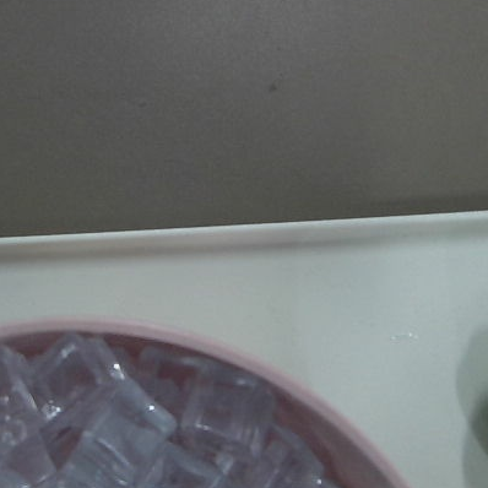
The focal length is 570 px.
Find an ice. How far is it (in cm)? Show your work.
Pixel: (229, 406)
Endpoints: (188, 400), (269, 424)
Size in pixels = √((269 - 188)² + (424 - 400)²) = 84 px
True size ≈ 2.4 cm
Distance = focal length · true size / size in pixels = 570 · 2.4 / 84 = 16.3 cm
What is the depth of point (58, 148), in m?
0.238
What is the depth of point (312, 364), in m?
0.233
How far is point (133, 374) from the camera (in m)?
0.169
